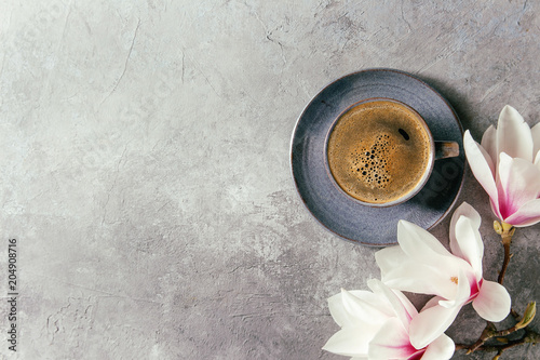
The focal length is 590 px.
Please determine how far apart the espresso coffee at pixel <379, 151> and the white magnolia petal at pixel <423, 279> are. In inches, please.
about 4.4 inches

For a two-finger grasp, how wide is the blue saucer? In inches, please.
about 5.9 inches

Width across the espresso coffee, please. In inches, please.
about 3.5 inches

